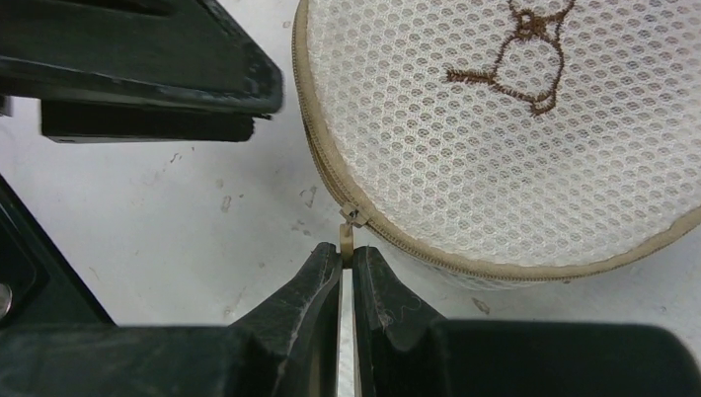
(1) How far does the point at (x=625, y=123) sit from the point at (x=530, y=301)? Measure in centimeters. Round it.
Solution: 11 cm
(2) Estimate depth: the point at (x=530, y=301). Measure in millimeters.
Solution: 219 mm
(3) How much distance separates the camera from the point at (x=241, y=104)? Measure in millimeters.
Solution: 116 mm
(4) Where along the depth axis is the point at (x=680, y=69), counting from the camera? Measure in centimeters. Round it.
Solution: 14 cm
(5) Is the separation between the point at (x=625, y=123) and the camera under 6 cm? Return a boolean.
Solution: false
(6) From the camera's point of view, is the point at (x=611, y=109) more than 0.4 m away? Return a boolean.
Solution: false
